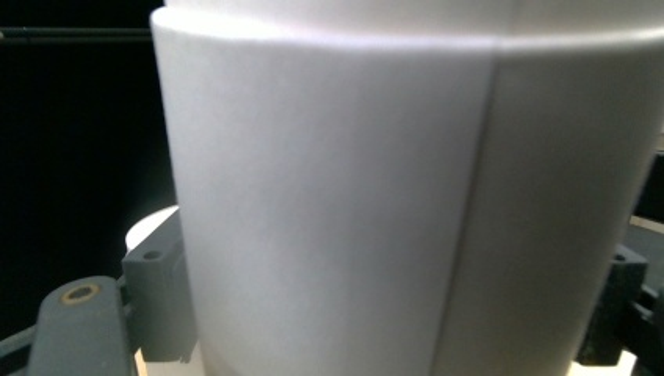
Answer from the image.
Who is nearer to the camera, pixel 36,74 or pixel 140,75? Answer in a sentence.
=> Pixel 36,74 is in front.
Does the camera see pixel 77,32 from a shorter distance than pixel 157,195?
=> Yes
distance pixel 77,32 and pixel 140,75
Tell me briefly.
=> Close to 0.192 m.
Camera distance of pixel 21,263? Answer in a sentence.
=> Pixel 21,263 sits about 0.977 m away.
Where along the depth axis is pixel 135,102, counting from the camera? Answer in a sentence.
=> The depth is 1.115 m.
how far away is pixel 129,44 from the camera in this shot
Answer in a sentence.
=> That's 1.068 m.
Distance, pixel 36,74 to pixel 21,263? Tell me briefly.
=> approx 0.540 m
